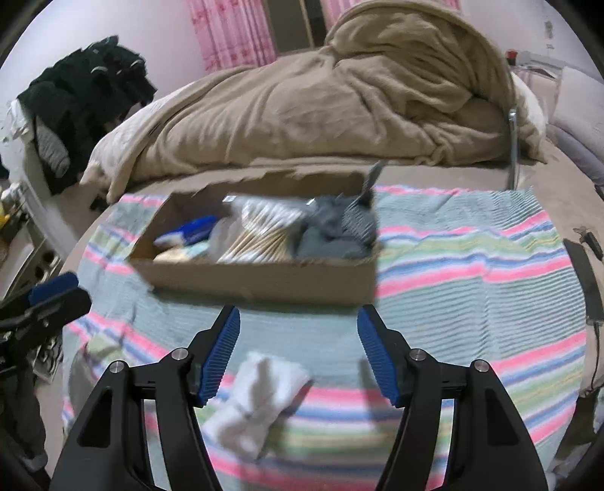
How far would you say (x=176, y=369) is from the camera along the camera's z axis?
63mm

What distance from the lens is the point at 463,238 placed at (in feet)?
0.70

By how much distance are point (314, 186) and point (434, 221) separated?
0.16 metres

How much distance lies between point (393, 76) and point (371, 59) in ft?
0.22

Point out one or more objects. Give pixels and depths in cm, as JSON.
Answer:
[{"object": "white rolled sock", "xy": [261, 400], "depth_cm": 13.3}, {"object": "swabs", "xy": [264, 234], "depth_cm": 19.5}]

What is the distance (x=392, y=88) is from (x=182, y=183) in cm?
52.5

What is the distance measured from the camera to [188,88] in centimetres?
52.6

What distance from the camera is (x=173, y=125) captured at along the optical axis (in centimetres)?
49.5

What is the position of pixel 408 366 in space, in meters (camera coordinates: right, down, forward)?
(0.039, 0.042, 0.068)

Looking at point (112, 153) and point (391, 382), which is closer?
point (391, 382)

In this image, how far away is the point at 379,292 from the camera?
0.20 m

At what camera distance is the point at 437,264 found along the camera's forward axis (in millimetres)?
191

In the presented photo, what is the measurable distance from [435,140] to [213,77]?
65.3 centimetres

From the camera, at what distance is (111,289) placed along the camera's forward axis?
0.29 meters

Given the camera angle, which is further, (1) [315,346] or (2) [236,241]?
(2) [236,241]

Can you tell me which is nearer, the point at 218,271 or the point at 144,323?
the point at 218,271

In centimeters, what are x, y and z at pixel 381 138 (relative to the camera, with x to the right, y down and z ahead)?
(15.5, -20.6, 38.5)

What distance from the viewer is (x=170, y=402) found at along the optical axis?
0.05 metres
